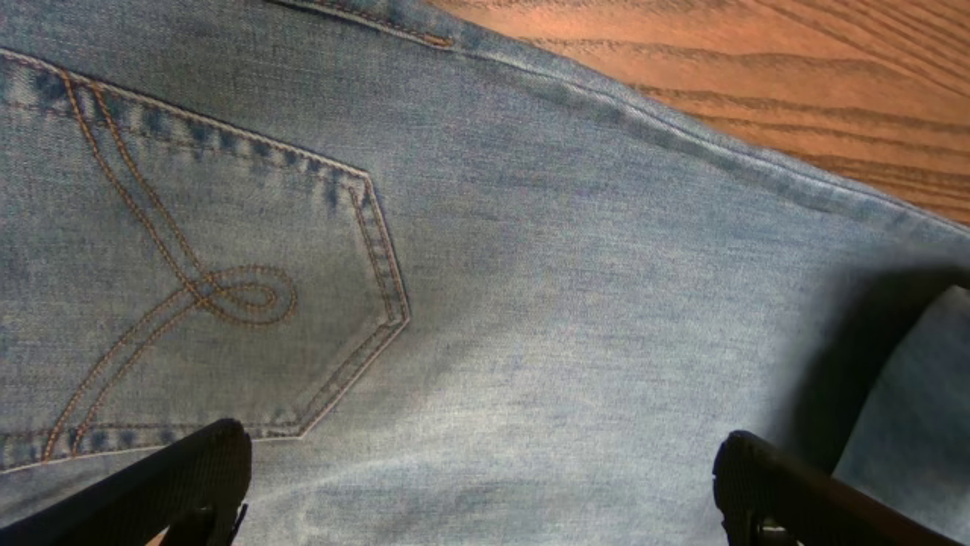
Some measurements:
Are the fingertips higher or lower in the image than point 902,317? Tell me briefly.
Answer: In the image, the fingertips appear lower than point 902,317.
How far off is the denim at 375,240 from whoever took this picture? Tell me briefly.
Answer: 19.3 centimetres, roughly.
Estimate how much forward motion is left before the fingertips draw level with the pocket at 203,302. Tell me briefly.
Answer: I'd say 9.3 centimetres.
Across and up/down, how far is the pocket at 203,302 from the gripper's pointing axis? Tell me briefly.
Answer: Move the gripper 10.8 centimetres left and 2.0 centimetres down.
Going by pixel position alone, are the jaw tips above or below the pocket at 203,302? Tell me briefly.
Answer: In the picture, the jaw tips are below the pocket at 203,302.
